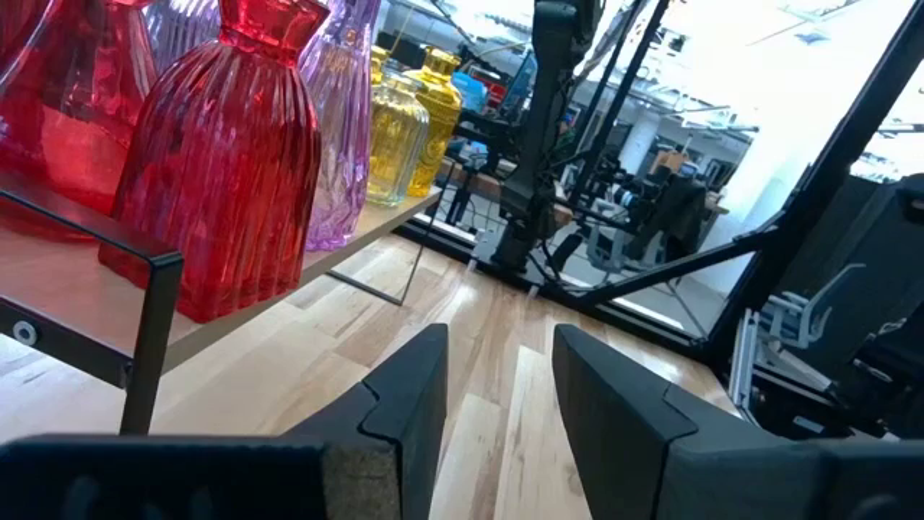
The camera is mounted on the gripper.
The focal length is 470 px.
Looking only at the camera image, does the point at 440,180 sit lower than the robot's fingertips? No.
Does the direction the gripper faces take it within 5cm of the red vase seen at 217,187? No.
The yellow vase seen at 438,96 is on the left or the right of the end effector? left
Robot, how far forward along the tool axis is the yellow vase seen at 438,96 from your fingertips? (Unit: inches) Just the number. 12.8
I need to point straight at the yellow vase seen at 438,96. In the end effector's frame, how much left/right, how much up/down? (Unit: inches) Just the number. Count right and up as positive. -1.3, 2.1
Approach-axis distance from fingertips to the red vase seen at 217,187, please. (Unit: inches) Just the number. 2.2
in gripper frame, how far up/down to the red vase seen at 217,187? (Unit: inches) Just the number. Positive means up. 1.1
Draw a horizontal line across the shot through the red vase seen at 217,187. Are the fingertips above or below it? Below.
